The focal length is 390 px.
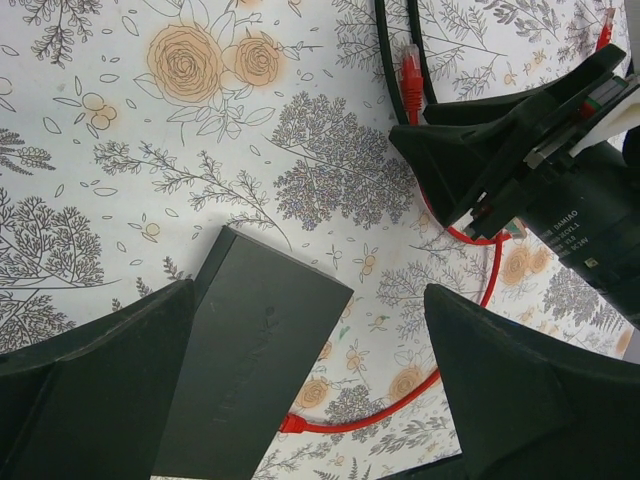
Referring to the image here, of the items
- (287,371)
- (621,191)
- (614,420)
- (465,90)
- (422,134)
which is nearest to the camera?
(614,420)

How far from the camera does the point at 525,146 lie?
17.7 cm

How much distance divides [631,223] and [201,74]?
0.750 feet

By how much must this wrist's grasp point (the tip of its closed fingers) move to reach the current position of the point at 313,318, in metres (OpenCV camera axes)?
(0.002, 0.033, 0.119)

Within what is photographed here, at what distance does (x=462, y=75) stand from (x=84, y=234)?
28.7 centimetres

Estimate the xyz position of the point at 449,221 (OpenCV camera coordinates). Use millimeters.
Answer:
(88, -14, 252)

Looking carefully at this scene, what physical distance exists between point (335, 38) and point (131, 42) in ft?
0.396

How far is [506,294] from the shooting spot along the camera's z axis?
1.366ft

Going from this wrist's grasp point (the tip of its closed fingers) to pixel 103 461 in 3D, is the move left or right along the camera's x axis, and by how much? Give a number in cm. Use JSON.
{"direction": "left", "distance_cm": 4.5}

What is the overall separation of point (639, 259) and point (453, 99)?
17.9cm

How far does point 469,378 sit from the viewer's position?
0.352ft

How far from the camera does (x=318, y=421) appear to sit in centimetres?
33.3

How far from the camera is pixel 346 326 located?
1.042ft

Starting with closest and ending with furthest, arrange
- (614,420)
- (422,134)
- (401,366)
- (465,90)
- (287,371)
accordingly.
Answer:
(614,420)
(422,134)
(287,371)
(465,90)
(401,366)

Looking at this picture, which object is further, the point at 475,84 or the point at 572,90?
the point at 475,84

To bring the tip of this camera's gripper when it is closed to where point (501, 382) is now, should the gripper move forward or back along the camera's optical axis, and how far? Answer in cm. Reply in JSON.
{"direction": "back", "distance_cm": 6.0}

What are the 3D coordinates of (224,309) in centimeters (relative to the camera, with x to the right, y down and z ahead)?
(-5.2, 3.9, 23.3)

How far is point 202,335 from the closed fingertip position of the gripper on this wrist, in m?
0.109

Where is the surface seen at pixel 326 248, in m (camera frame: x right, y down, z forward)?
(0.010, 0.004, 0.287)

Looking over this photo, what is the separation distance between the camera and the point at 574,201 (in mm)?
191

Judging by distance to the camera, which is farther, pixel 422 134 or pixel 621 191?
pixel 422 134

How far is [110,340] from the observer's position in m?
0.089

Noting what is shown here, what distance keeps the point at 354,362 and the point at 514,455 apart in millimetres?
256

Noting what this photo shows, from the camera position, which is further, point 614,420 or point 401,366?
point 401,366

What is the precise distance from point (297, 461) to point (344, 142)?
0.267 m

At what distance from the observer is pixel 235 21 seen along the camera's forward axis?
0.216 m

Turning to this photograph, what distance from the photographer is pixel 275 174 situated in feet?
0.828
